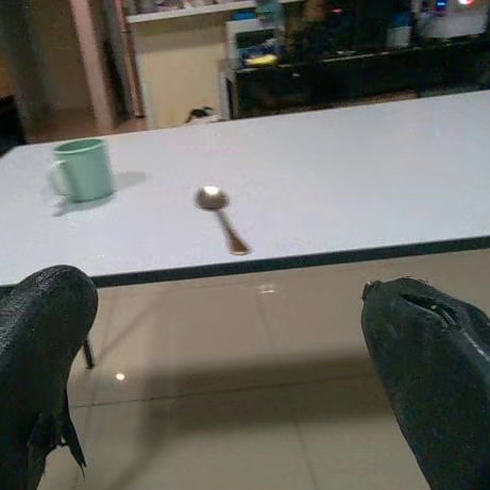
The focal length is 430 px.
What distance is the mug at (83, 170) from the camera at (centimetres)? 58.1 cm
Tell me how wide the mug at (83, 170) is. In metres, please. 0.081 m
